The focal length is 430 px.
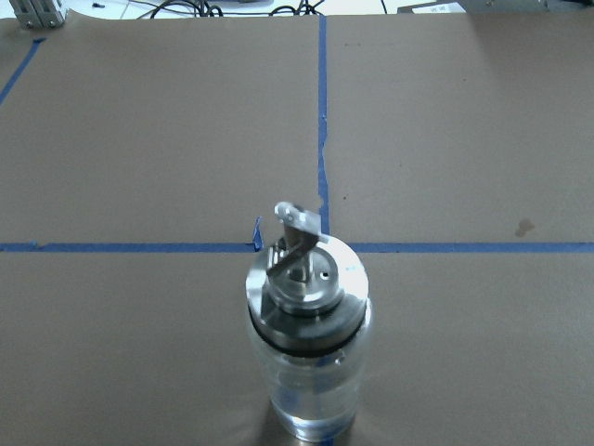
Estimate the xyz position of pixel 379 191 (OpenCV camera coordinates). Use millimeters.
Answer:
(80, -29, 424)

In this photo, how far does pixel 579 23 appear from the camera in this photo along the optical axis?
59.7cm

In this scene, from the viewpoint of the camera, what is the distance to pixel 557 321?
33.8cm

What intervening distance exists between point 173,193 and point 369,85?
0.894ft

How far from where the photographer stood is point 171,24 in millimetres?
625

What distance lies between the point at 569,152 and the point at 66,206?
51.7 centimetres

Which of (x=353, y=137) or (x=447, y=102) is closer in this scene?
(x=353, y=137)

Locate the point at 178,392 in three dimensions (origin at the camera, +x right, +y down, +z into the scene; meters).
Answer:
(-0.087, 0.125, 0.313)

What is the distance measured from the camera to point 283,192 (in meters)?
0.43

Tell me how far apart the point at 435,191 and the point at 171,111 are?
0.31 metres

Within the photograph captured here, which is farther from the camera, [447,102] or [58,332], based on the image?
[447,102]

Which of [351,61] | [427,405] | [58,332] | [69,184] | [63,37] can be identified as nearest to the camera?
[427,405]

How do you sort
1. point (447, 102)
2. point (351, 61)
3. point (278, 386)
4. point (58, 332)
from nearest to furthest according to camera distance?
1. point (278, 386)
2. point (58, 332)
3. point (447, 102)
4. point (351, 61)

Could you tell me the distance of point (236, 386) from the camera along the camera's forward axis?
0.32 metres

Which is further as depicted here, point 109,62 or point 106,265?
point 109,62

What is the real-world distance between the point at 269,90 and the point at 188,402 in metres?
0.36

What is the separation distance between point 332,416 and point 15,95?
21.36 inches

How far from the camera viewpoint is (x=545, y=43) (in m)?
0.57

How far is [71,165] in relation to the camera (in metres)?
0.46

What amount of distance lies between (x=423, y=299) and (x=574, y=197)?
195mm

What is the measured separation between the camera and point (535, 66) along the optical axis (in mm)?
540

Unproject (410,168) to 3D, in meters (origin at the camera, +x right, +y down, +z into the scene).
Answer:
(0.116, -0.054, 0.441)

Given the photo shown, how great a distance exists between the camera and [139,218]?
41.2 cm
